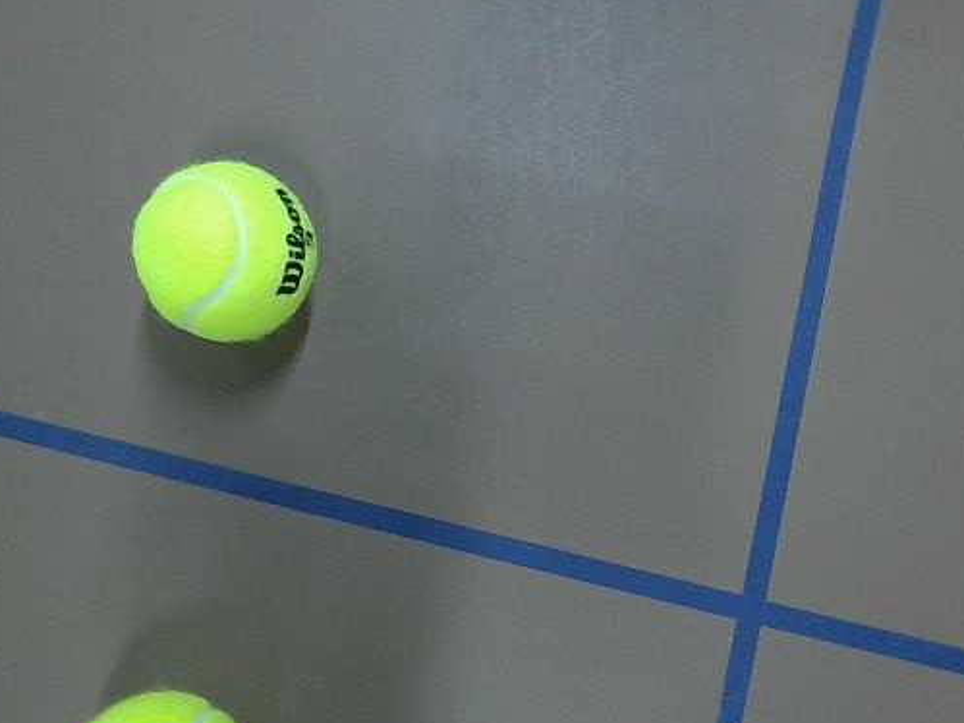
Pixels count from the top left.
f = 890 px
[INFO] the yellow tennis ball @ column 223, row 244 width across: 2.6in
